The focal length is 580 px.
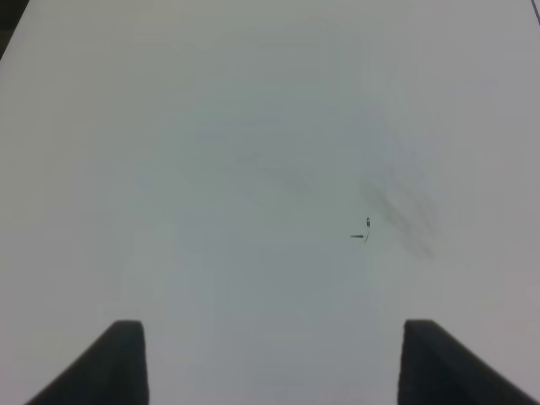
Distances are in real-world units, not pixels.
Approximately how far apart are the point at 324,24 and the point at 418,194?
0.722 feet

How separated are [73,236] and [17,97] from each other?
167 millimetres

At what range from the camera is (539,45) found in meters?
0.552

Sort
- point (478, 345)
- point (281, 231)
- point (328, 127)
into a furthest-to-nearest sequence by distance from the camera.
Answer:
point (328, 127), point (281, 231), point (478, 345)

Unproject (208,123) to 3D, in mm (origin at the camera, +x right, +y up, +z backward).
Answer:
(-52, 67, -497)

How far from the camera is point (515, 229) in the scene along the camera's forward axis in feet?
1.404

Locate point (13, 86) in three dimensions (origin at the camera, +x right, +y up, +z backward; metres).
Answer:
(-0.233, 0.106, -0.528)

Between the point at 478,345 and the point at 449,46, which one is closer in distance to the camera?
the point at 478,345

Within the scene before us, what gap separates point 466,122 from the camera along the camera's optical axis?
493 millimetres

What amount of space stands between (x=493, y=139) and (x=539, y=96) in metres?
0.071

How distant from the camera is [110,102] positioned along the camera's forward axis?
0.512 m

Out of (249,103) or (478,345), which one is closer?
(478,345)

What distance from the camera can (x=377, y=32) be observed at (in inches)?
22.37

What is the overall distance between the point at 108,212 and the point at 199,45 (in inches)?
7.93

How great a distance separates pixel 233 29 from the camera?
572mm

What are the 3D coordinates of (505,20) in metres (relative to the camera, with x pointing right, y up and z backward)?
(0.229, 0.177, -0.576)

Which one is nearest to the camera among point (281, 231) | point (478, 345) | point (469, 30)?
point (478, 345)

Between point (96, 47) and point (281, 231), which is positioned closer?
point (281, 231)

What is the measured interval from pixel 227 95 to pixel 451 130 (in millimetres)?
193

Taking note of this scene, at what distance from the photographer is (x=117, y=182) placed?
1.511ft

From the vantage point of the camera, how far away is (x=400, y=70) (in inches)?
21.04

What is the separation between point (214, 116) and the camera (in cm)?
50.1

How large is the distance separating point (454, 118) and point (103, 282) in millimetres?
312
